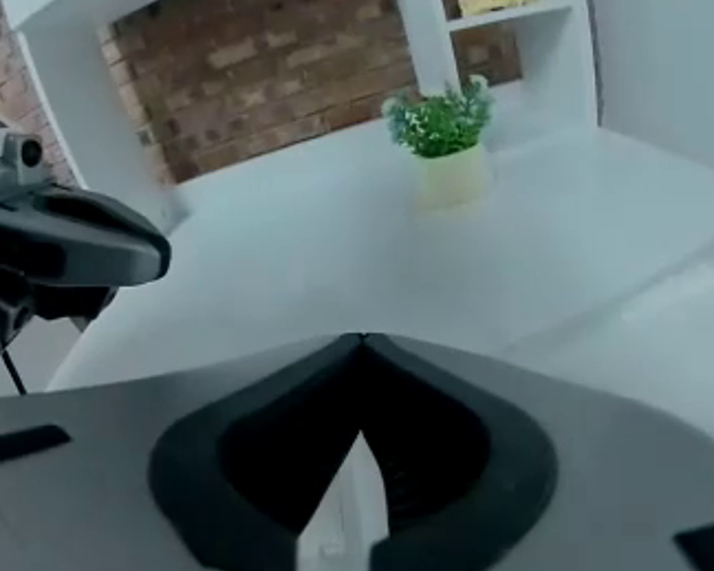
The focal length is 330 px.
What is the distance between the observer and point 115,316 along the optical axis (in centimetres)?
51.4

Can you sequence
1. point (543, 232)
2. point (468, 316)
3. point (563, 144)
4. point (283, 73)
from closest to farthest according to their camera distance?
1. point (468, 316)
2. point (543, 232)
3. point (563, 144)
4. point (283, 73)

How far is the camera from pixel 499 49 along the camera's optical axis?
26.55 inches

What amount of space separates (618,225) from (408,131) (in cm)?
31.5

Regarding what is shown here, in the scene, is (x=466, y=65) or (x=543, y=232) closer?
(x=543, y=232)

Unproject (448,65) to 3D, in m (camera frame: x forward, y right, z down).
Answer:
(0.439, 0.150, -0.344)

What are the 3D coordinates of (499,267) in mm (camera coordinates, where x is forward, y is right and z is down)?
(364, 160, -14)

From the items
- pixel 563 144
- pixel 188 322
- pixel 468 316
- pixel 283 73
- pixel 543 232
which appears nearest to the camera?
pixel 468 316

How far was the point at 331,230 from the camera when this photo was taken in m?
0.533

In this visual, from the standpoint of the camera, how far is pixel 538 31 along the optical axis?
0.497 m

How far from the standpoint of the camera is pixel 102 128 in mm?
547

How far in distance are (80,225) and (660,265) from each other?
479 millimetres

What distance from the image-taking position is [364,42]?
2.102 ft

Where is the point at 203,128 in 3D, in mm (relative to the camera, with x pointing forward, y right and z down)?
(741, -400, -376)

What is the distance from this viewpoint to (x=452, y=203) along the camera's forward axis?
0.485m

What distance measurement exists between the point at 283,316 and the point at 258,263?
0.142 m

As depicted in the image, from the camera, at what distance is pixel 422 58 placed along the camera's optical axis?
0.537 metres

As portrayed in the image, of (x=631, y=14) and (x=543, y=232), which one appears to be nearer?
(x=543, y=232)

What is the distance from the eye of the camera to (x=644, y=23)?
0.455 m

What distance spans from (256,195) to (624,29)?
103.0cm

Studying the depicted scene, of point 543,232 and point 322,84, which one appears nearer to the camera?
point 543,232

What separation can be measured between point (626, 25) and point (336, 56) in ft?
2.492

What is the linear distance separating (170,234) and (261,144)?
316 mm
